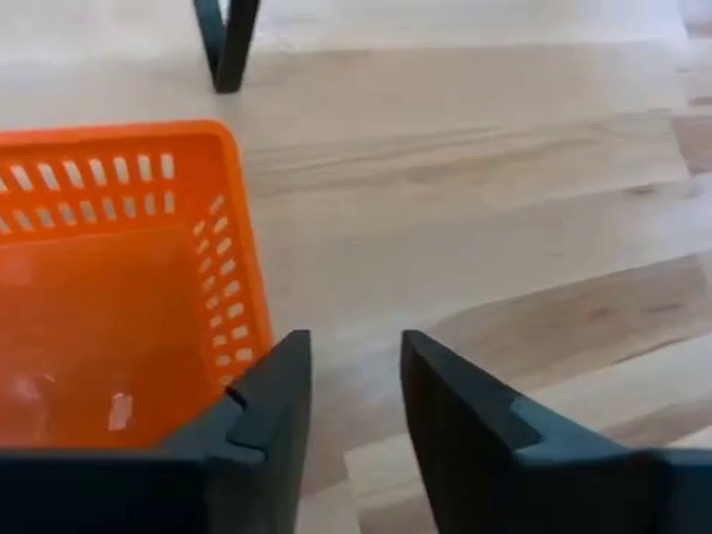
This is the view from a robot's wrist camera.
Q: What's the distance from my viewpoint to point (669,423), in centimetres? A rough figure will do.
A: 25 cm.
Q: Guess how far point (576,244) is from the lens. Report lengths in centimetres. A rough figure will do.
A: 26 cm.
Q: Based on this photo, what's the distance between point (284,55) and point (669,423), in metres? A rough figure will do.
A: 0.26 m.
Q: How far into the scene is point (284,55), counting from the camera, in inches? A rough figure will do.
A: 9 in.
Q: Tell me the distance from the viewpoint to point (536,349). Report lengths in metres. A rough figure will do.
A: 0.23 m.
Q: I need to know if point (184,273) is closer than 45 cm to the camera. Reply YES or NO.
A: YES.
